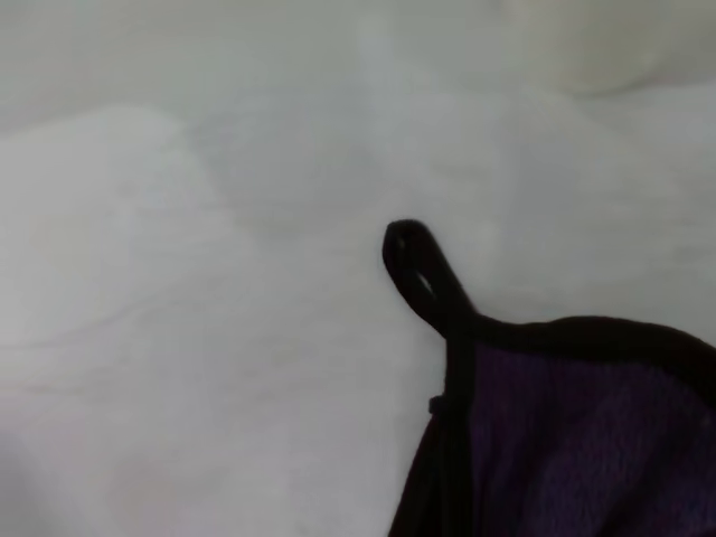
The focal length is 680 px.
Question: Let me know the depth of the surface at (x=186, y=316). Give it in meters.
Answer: 0.226 m

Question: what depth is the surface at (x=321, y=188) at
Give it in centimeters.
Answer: 23.3 cm

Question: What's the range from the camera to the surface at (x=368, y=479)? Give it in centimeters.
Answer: 20.5 cm

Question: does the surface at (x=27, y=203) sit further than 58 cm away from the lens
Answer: No

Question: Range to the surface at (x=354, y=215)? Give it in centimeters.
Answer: 22.9 cm

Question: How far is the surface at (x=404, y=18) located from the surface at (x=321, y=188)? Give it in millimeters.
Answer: 71 mm

